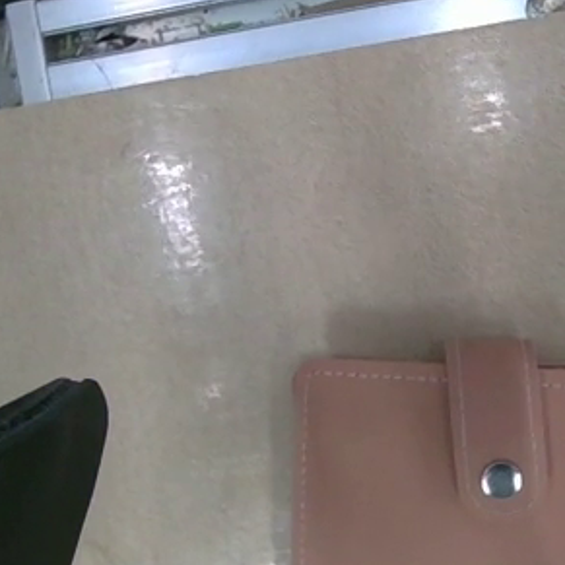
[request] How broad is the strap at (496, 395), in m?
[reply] 0.02
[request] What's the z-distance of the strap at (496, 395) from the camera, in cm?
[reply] 20
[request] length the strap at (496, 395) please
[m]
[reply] 0.04
